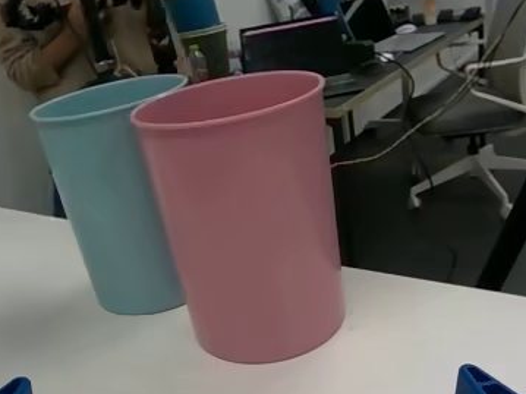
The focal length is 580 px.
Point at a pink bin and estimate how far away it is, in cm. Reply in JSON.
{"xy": [243, 194], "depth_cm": 43.1}
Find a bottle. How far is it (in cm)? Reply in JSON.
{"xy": [199, 69], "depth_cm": 149.8}
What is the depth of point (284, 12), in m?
2.421
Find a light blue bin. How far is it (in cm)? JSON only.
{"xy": [100, 170], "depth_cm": 53.6}
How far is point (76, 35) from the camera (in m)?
1.400
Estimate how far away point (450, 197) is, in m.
2.521
